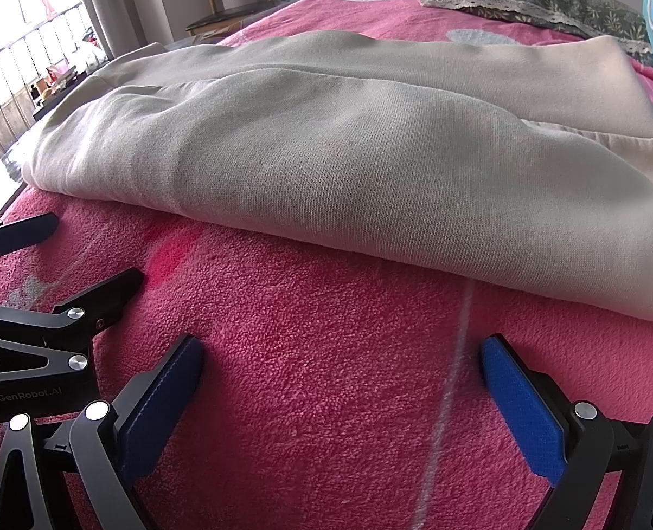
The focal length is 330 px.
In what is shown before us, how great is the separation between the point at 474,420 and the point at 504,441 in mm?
11

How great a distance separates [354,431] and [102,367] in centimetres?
9.3

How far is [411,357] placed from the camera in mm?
91

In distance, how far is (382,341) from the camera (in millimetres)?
95

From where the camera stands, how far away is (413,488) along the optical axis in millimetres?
71

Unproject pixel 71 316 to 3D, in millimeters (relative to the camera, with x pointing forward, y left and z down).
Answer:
(89, 87, 18)

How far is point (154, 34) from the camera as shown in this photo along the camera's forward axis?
211.6cm

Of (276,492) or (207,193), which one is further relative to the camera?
(207,193)

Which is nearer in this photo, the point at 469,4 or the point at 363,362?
the point at 363,362

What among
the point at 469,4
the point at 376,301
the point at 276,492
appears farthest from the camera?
the point at 469,4

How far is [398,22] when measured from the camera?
12.95 inches

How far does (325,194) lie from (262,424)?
67 millimetres

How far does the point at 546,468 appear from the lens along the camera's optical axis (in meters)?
0.052

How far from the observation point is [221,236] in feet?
0.410

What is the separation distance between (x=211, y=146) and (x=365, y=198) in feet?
0.180

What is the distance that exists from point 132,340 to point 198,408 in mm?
37

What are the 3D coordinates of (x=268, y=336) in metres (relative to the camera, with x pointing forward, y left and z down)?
(0.099, 0.018, 0.022)

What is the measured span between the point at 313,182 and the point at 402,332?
0.050m

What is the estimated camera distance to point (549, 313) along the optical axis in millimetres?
92

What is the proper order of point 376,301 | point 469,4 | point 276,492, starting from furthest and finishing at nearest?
point 469,4, point 376,301, point 276,492

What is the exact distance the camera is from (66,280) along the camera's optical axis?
0.416ft

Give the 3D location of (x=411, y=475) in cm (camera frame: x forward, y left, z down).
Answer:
(7.4, -2.1, 5.6)
